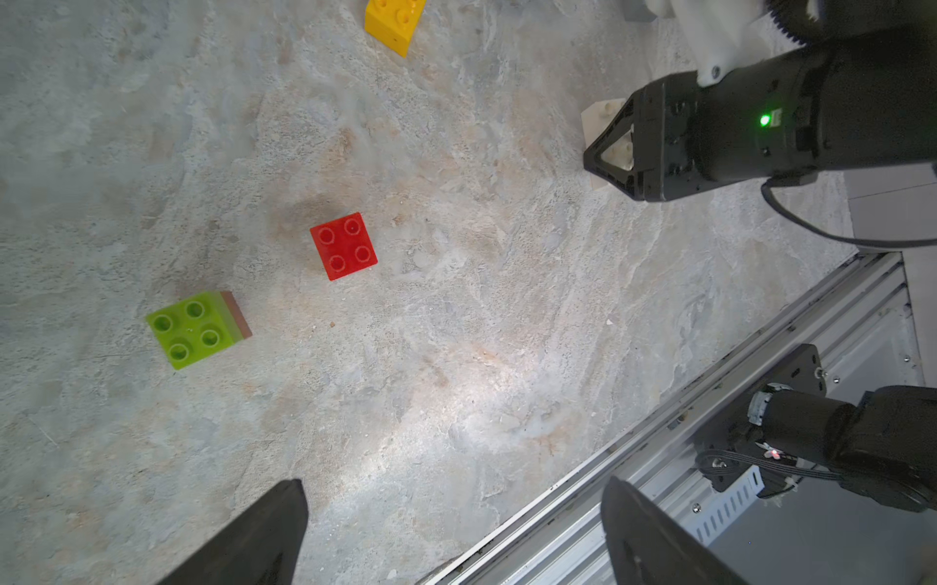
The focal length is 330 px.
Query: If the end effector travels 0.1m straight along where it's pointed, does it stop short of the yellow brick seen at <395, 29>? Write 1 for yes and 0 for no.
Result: 1
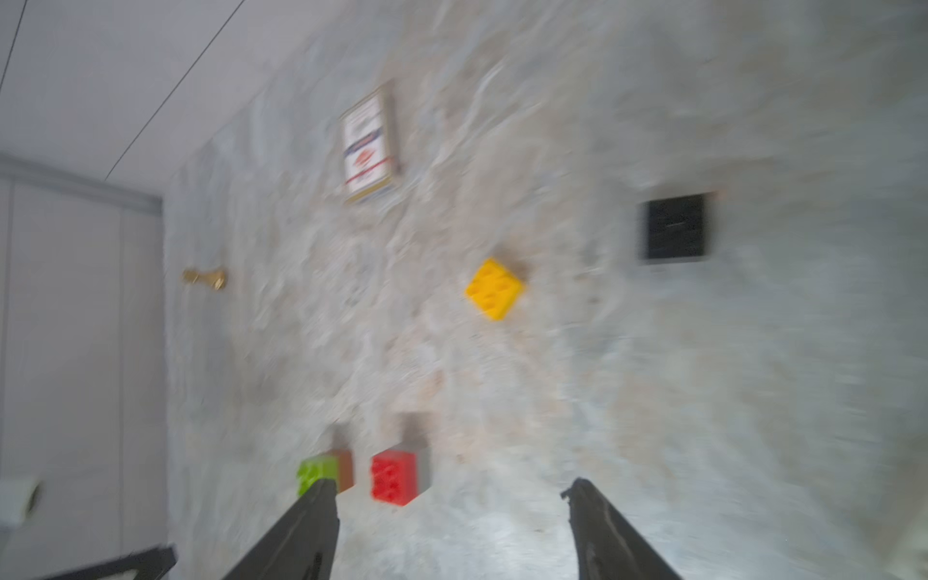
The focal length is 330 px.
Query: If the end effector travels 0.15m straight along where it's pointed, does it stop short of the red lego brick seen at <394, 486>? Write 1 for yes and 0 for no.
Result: 0
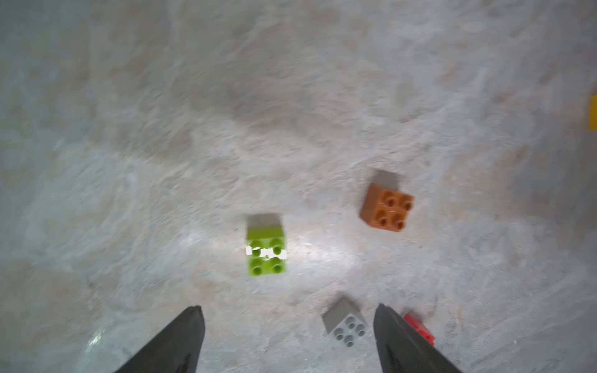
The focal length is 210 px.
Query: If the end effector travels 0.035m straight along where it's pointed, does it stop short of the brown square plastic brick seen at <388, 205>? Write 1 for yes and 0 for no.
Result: 1
